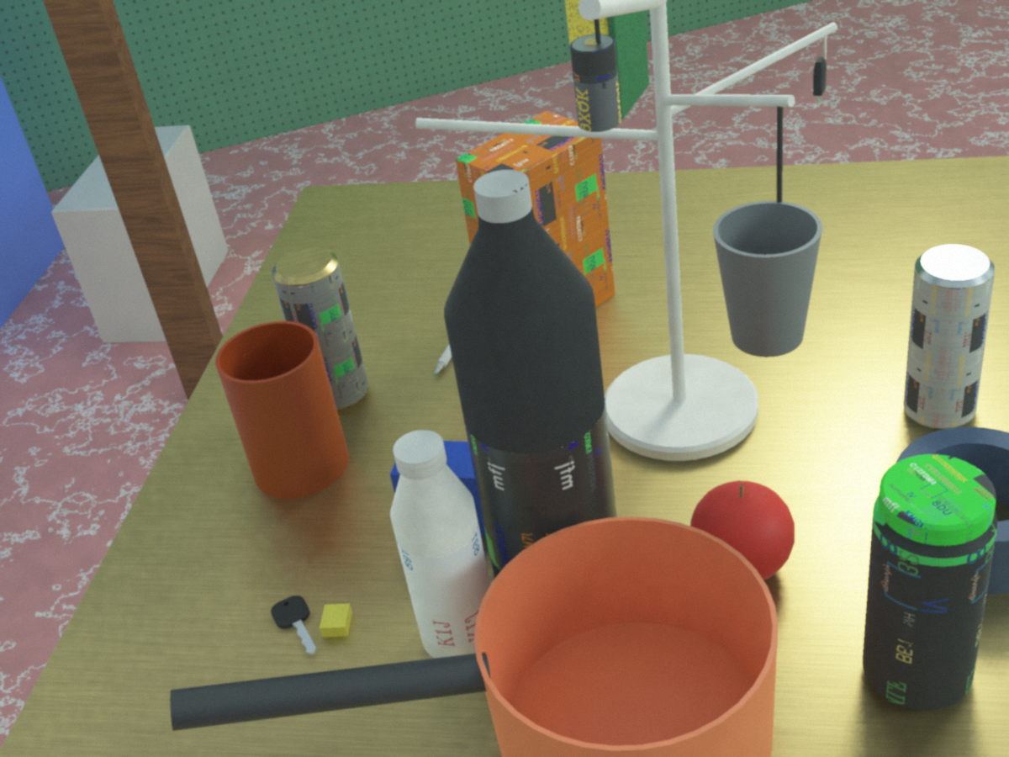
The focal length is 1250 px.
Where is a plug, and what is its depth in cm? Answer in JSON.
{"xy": [819, 78], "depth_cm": 87.7}
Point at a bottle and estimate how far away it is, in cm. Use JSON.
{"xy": [438, 545], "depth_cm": 75.0}
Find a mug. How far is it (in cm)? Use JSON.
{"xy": [283, 408], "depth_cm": 91.3}
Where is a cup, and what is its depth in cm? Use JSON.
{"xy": [768, 281], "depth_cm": 76.5}
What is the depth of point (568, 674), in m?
0.791
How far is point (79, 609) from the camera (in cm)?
90.0
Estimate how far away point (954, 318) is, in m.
0.867
